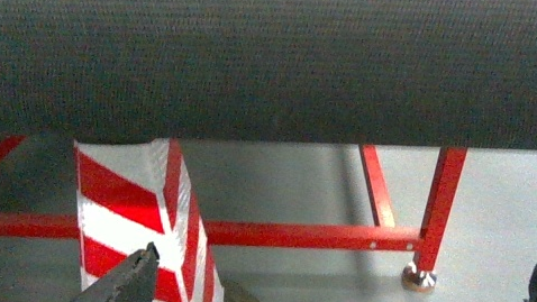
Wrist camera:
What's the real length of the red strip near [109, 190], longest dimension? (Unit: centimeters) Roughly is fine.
around 12 cm

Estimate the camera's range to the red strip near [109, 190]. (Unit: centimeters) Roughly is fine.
About 58 cm from the camera.

